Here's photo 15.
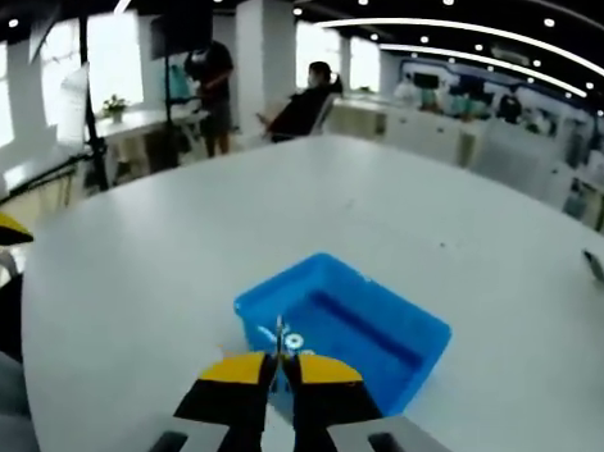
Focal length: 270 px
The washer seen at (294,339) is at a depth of 10.3in.
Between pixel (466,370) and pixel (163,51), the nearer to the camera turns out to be pixel (466,370).
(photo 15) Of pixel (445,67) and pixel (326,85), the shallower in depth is pixel (326,85).
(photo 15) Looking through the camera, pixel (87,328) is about 9.2in away.
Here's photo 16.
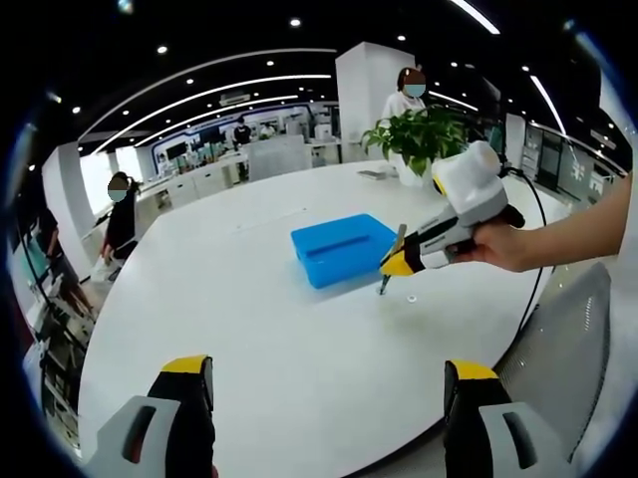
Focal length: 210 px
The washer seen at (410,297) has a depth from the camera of 12.2in.
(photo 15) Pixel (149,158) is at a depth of 91.5in.
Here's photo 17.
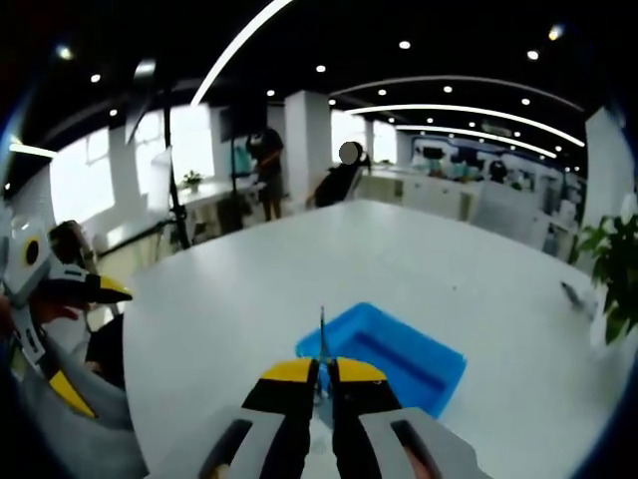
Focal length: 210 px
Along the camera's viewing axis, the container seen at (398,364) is 9.5in out.
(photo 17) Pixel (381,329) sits 10.7in from the camera.
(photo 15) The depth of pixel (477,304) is 12.1in.
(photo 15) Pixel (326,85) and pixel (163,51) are 44.3in apart.
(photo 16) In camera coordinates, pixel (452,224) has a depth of 8.6in.
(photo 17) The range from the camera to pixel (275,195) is 100.9in.
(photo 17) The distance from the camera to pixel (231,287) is 16.6in.
